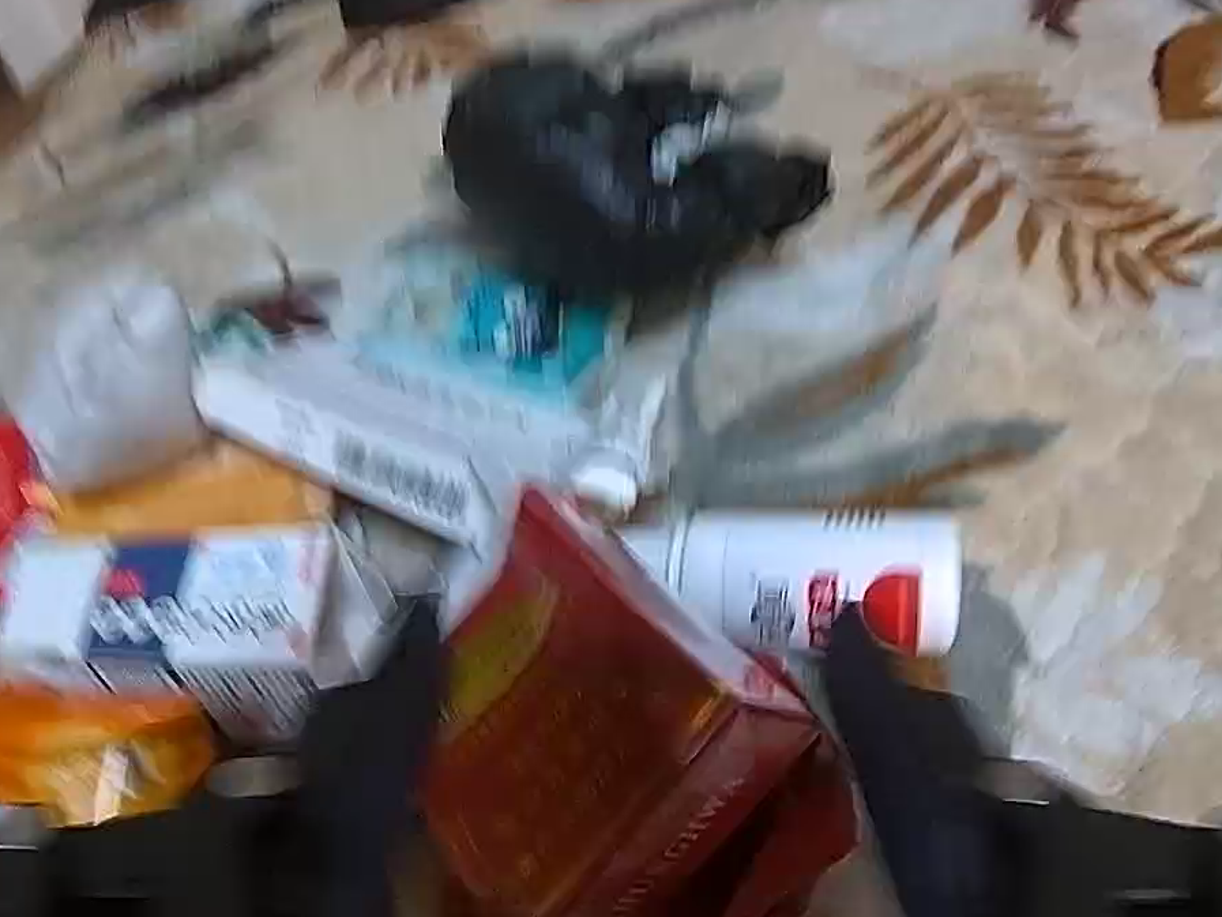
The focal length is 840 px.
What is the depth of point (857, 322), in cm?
24.0
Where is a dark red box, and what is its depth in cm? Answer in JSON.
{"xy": [620, 751], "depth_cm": 11.0}
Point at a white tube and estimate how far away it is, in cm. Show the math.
Location: (822, 574)
Edges: (785, 648), (789, 514)
Span in the image = √((789 − 785)² + (648 − 514)²) = 134 px
Physical span ≈ 2.8 cm
Distance from the camera = focal length × physical span / span in the image = 840 × 2.8 / 134 = 17.6 cm
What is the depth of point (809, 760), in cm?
11.2
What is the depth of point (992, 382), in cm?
21.4
